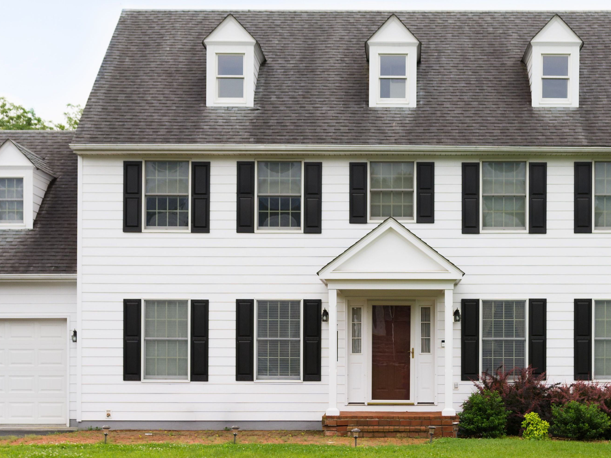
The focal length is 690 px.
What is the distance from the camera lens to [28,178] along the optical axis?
1374cm

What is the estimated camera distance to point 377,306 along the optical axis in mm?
13418

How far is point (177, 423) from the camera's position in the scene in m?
12.8

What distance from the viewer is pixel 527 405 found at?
1265 centimetres

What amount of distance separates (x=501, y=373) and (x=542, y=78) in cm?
587

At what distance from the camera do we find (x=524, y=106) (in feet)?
46.2

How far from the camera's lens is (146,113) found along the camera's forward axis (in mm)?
13445

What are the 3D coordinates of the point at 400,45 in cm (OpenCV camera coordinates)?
(187, -367, 1393)

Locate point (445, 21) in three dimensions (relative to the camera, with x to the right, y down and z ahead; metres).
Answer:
(3.12, -4.65, 15.71)

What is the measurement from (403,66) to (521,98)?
2.45 meters

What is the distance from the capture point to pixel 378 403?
515 inches

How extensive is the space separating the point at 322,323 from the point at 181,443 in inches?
137

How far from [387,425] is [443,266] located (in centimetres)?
299

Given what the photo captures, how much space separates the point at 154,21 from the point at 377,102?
544 centimetres

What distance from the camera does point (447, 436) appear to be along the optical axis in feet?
40.4

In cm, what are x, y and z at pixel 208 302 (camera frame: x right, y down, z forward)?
(-185, 140, 1293)

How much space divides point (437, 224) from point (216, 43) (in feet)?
18.4

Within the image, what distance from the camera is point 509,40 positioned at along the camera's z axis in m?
15.3
